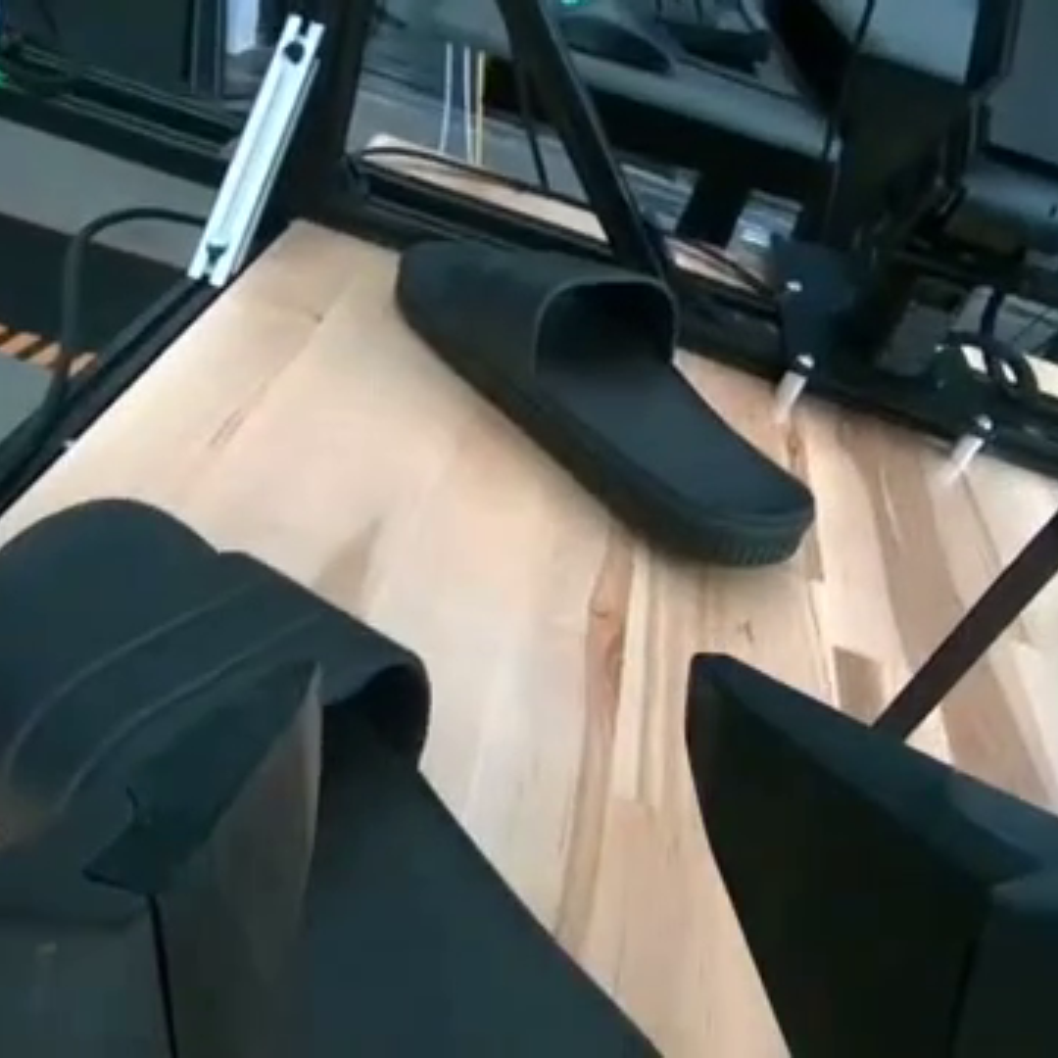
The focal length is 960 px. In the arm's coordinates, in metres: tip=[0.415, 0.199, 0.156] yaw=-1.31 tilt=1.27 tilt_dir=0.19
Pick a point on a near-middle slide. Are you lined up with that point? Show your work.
Near-middle slide: pixel (145, 677)
Where the gripper would land if lowered vertically: below the image
Offset right in the image ~ -0.057 m
Offset up in the image ~ 0.084 m
Image right, in the arm's axes = (cos(yaw), sin(yaw)) = (cos(-1.31), sin(-1.31)) = (0.258, -0.966)
Image up, in the arm's axes = (-sin(yaw), cos(yaw)) = (0.966, 0.258)
Move = offset right * image right + offset up * image up = -0.057 * (0.258, -0.966) + 0.084 * (0.966, 0.258) = (0.066, 0.077) m
New position = tip + move = (0.415, 0.199) + (0.066, 0.077) = (0.481, 0.276) m
Distance to move = sqrt(0.066**2 + 0.077**2) = 0.101 m
Lined up (within 0.02 m)? 0.101 >= 0.02, so no
